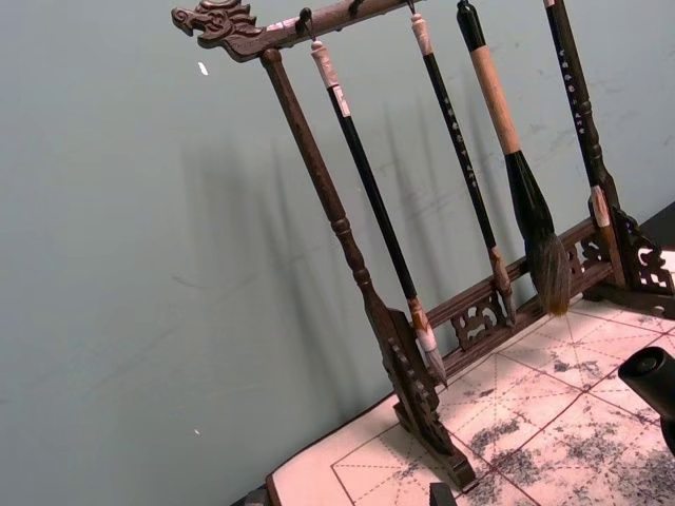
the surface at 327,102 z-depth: 36.3 cm
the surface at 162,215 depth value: 32.7 cm
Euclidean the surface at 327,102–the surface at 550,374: 27.5 cm
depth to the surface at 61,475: 31.8 cm
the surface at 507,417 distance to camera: 26.1 cm
